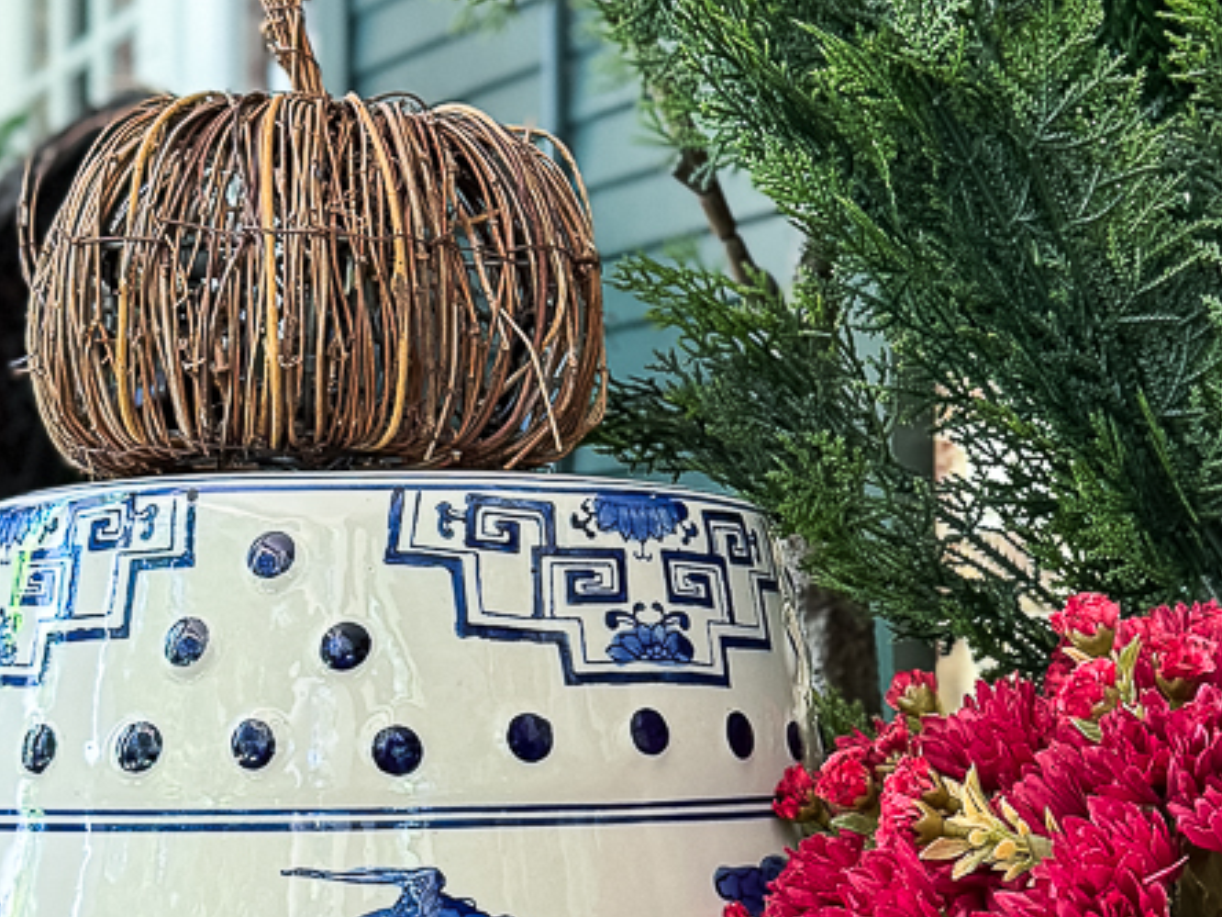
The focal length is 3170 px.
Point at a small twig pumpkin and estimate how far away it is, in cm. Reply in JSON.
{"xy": [312, 279], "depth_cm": 106.6}
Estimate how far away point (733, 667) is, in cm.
109.7
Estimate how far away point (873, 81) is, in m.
1.045
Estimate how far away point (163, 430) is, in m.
1.084
